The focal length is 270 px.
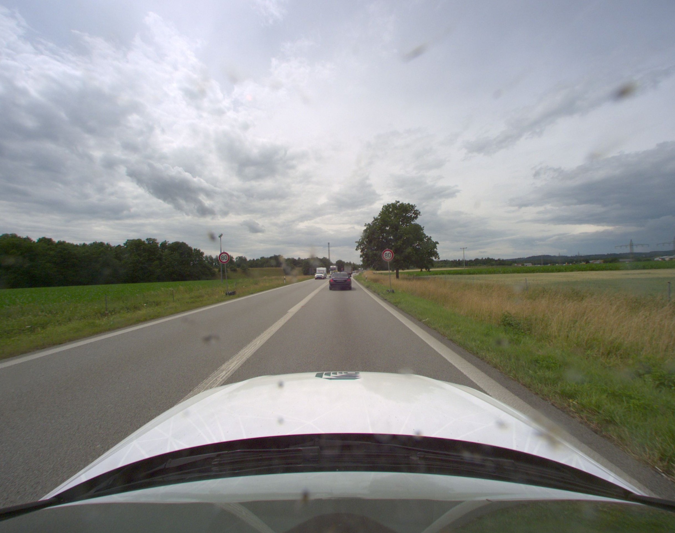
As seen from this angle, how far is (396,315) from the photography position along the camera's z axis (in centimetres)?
897

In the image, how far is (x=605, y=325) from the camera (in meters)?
5.98

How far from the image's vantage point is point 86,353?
520 centimetres

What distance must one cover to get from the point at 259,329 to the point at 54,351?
404 cm

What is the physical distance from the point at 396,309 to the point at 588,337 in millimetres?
5560

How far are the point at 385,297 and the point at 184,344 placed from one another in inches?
422

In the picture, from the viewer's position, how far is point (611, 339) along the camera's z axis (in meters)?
5.32

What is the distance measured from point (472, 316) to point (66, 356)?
436 inches

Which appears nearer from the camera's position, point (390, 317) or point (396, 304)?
point (390, 317)

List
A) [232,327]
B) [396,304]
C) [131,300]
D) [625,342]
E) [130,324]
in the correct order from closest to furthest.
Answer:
[625,342]
[232,327]
[130,324]
[396,304]
[131,300]

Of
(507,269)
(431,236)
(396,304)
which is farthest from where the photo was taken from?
(507,269)

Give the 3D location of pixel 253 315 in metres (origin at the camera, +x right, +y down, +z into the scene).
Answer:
(-3.01, 1.72, 9.54)

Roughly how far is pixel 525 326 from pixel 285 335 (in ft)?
20.4

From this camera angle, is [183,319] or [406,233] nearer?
[183,319]

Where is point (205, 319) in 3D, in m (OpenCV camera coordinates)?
(-4.35, 1.74, 8.83)

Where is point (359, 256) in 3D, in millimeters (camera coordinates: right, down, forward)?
(3621, -1565, 44298)

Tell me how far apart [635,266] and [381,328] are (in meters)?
63.3

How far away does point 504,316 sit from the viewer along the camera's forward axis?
26.6 ft

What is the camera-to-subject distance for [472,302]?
10.6 m

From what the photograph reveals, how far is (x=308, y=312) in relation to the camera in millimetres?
10048

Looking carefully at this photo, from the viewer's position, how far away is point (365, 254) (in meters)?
40.4

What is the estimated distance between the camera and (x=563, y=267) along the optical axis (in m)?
51.6

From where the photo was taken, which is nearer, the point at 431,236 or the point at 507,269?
the point at 431,236
